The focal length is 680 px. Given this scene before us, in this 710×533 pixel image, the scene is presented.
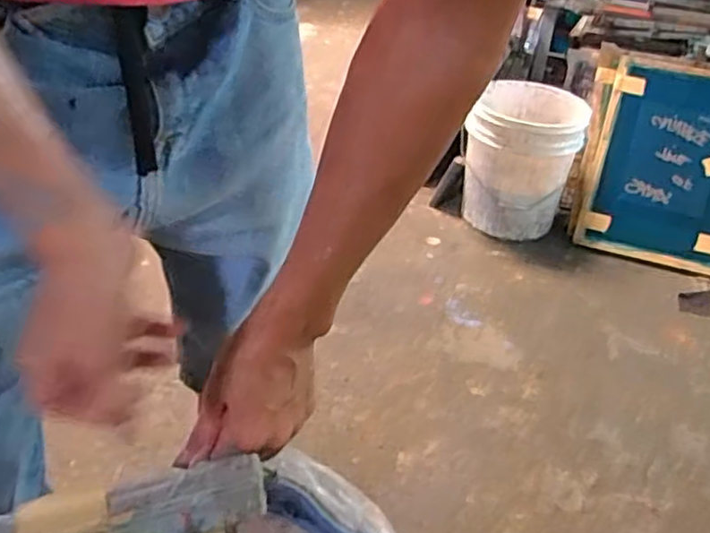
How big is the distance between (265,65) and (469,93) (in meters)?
0.193

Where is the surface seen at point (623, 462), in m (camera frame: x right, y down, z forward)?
(0.470, 0.341, 1.131)

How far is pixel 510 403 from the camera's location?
124.4 centimetres

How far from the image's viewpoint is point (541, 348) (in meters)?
1.353

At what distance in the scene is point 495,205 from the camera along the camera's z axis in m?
1.598

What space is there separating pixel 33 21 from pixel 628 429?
1116 millimetres

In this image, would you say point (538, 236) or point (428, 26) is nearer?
point (428, 26)

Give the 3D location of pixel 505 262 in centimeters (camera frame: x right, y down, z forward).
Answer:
(37.1, -0.9, 161.4)

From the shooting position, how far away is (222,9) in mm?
496

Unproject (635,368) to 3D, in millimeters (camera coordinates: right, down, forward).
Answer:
(571, 207, 1315)

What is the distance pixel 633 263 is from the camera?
1.564 meters

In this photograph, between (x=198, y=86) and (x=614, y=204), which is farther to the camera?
(x=614, y=204)

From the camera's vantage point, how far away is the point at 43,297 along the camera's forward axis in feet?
1.321

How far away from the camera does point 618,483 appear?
1097mm

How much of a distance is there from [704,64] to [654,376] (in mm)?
788

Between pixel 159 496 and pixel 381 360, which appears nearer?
pixel 159 496

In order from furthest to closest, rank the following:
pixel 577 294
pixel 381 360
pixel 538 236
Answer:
pixel 538 236, pixel 577 294, pixel 381 360

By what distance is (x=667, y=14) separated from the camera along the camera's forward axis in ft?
5.588

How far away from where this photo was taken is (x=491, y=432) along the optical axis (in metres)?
1.191

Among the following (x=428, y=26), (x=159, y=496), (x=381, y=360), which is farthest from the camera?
(x=381, y=360)

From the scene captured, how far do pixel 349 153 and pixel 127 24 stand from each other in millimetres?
162

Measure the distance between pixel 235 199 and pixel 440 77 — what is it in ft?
0.721
